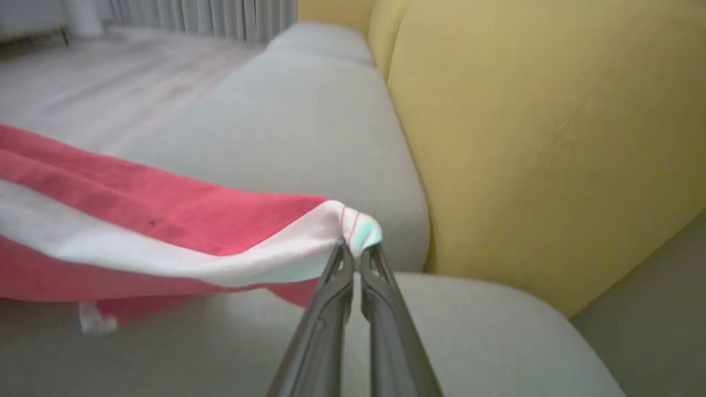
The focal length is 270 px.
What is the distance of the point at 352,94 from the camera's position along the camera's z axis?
81.8cm

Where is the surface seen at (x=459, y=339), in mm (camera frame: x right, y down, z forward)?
(103, 114, 262)

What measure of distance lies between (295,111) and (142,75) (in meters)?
1.705

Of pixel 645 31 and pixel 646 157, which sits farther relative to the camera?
pixel 646 157

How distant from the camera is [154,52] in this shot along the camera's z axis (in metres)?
2.075

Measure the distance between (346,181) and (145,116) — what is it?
1.325 m

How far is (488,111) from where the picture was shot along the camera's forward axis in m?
0.397

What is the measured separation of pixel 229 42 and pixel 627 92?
325.3 cm

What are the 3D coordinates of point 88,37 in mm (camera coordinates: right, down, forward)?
(-2238, -1552, 2162)

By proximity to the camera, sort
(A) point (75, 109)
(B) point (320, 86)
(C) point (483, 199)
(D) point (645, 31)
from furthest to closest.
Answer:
(A) point (75, 109)
(B) point (320, 86)
(C) point (483, 199)
(D) point (645, 31)

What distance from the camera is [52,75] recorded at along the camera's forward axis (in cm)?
148.0

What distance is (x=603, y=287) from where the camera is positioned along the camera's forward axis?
1.498 ft

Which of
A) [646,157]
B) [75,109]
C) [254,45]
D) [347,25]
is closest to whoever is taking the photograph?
[646,157]

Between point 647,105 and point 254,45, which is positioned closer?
point 647,105

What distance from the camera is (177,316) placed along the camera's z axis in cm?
22.7

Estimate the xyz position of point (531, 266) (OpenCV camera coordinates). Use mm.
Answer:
(266, 67, 402)

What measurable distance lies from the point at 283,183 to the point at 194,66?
2084 mm

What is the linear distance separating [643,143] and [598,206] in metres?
0.084

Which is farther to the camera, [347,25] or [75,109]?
[347,25]

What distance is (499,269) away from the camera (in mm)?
414

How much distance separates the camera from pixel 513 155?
34.6 centimetres

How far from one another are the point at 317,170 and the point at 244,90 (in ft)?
1.294

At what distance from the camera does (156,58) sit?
6.420ft
